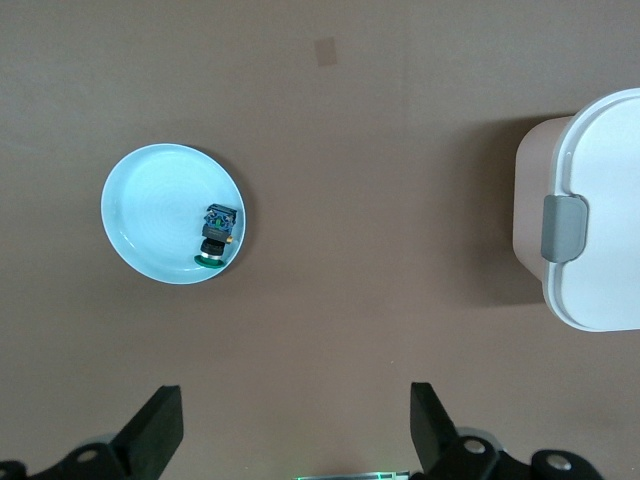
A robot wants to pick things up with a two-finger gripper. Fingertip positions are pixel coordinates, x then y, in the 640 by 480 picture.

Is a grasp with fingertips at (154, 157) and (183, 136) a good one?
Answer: No

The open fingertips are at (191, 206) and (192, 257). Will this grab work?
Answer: No

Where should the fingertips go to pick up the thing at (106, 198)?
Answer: [[193, 241], [220, 280]]

